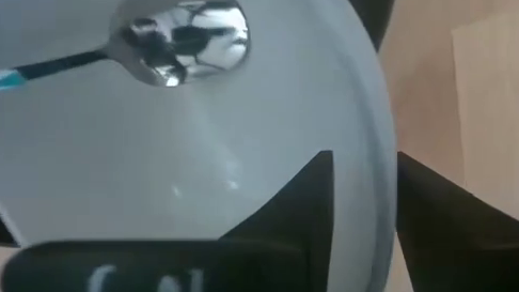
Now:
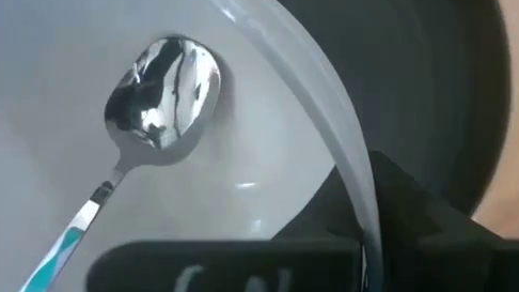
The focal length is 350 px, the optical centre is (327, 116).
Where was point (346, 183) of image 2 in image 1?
on the gripper
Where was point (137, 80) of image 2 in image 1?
out of view
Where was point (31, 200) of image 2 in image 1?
out of view
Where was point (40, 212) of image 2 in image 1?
out of view
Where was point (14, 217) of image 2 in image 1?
out of view
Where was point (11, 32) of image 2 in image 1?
out of view
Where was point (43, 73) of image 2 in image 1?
out of view
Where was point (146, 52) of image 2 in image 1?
out of view
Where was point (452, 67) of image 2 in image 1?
out of view
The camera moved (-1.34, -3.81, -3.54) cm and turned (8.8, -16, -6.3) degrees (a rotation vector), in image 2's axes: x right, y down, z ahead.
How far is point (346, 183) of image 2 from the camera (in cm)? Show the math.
In image 1: it moves with the camera, so can't triangulate
Estimated depth: about 8.3 cm
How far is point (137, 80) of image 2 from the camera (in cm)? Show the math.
In image 1: out of view, so can't triangulate
Estimated depth: about 15.2 cm
